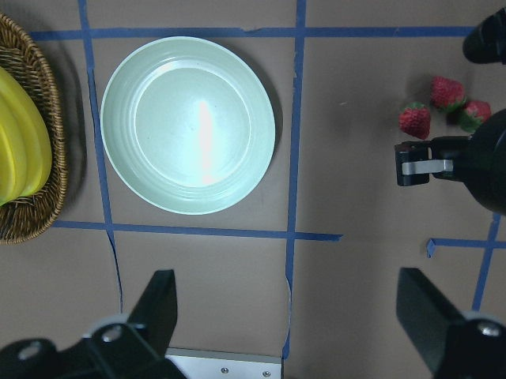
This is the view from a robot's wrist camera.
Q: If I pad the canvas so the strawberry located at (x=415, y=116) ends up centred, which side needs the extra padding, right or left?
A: right
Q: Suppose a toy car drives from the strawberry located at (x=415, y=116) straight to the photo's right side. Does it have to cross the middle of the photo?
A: no
